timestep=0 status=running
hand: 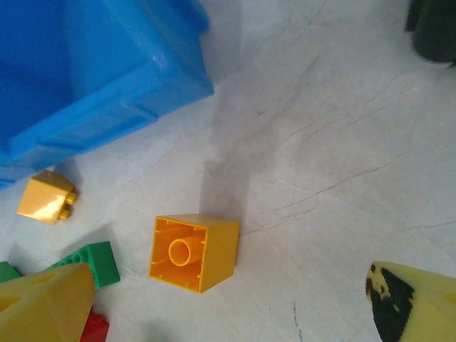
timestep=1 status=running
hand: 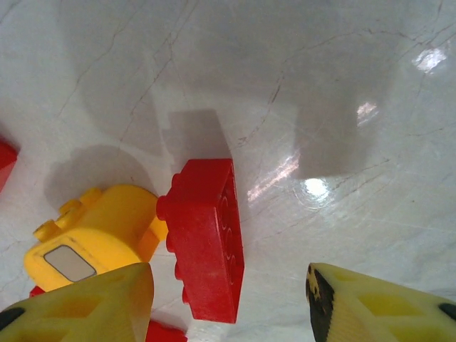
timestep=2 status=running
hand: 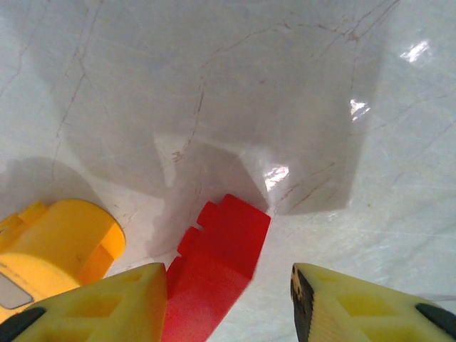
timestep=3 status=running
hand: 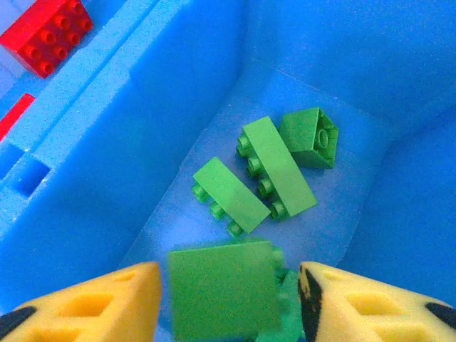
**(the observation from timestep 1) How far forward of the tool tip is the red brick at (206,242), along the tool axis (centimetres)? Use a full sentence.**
In the gripper's forward direction, the gap from the tips to the red brick at (206,242) measures 0.9 cm.

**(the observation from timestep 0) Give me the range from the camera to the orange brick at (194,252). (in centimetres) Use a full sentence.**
The distance between the camera and the orange brick at (194,252) comes out to 14.0 cm.

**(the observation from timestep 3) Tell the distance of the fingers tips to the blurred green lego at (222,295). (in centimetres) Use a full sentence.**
The blurred green lego at (222,295) sits 1.0 cm from the gripper's fingertips.

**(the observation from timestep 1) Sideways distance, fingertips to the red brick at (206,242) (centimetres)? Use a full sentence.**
To be in line with the red brick at (206,242), the fingertips should slide 0.8 cm to the left.

